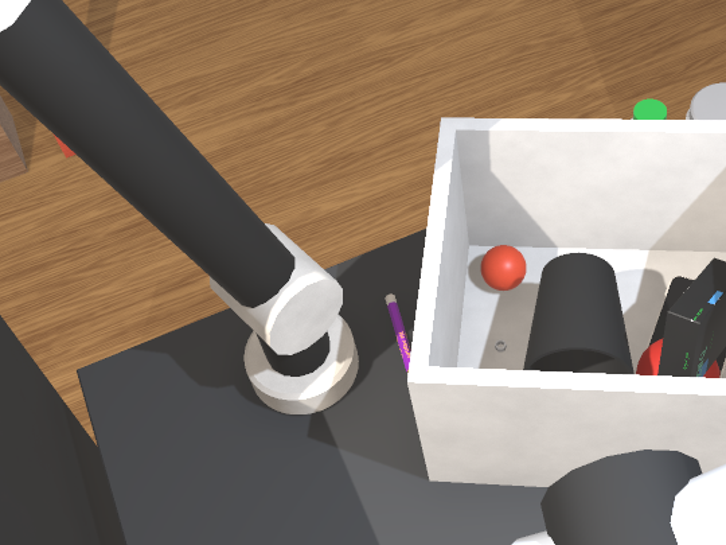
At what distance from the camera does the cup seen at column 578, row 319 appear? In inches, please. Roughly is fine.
35 inches
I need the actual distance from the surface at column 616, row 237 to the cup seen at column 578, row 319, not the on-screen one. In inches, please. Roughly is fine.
7 inches
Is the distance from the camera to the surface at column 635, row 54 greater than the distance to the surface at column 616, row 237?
yes
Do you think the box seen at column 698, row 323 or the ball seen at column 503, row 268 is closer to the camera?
the box
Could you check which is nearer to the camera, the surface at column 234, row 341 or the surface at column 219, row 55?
the surface at column 234, row 341
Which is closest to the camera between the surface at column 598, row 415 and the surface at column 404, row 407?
the surface at column 598, row 415
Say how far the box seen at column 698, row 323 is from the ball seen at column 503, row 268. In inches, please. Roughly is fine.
10 inches
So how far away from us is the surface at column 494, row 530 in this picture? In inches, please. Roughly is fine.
37 inches
